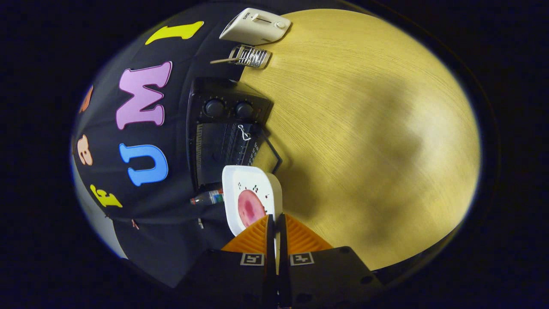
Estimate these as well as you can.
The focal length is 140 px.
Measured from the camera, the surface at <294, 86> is 25.7 cm away.
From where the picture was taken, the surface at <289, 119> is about 28.7 cm away.
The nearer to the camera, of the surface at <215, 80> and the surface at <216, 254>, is the surface at <216, 254>.
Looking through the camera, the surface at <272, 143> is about 34.6 cm away.
